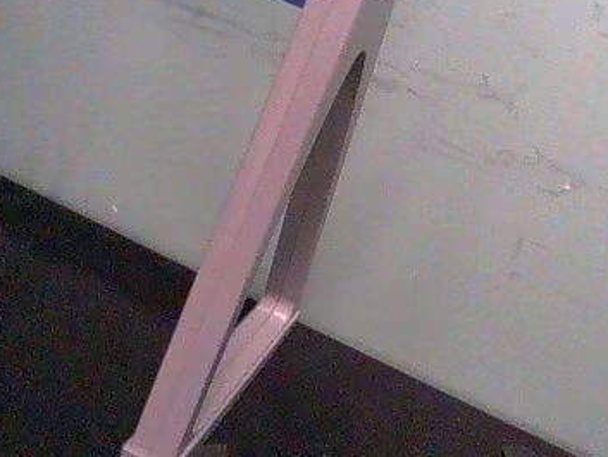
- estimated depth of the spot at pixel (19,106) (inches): 19
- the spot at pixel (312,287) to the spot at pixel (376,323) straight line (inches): 2
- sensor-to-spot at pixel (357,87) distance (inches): 12
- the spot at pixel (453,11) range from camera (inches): 15
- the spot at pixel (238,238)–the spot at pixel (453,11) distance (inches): 7
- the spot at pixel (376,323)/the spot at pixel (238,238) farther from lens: spot at pixel (376,323)
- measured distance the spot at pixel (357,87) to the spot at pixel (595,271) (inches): 7
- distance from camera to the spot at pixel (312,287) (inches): 17
